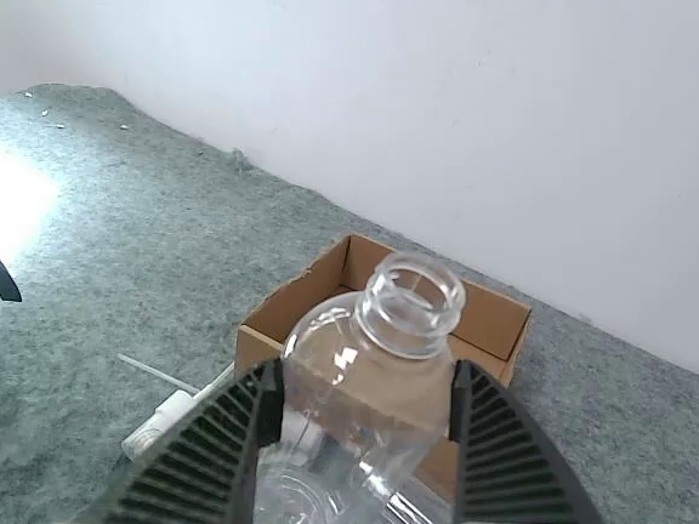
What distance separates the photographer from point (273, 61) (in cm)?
54.9

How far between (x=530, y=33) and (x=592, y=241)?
178 mm

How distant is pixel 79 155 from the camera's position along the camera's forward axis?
535 mm

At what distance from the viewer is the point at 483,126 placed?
0.469 metres

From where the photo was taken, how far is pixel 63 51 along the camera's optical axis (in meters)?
0.707

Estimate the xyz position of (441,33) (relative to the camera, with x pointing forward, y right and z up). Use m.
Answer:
(0.453, 0.076, 0.189)

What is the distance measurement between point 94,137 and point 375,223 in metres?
0.303

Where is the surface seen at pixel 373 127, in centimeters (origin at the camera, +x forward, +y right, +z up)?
(52.4, 2.3, 12.9)

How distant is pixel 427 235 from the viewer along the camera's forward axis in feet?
1.784

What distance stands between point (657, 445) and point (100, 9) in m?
0.707

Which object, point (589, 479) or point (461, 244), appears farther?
point (461, 244)

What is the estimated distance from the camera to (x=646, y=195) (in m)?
0.427

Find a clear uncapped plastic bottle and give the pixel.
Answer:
[411,303]

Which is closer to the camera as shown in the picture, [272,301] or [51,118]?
[272,301]

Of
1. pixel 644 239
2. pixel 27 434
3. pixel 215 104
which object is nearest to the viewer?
pixel 27 434

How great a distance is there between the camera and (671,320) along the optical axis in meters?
0.458

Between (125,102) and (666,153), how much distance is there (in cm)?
56.9

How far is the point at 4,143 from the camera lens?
527mm
